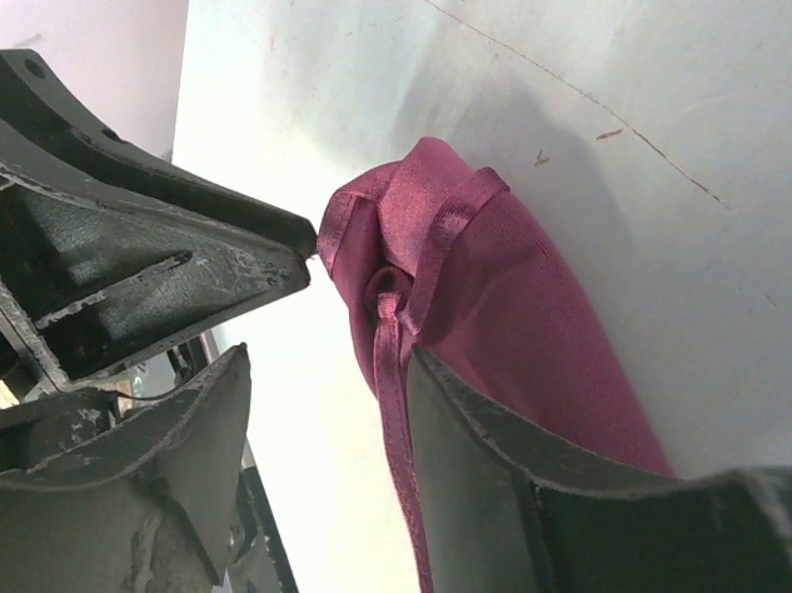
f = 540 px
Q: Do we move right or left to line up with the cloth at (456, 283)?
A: right
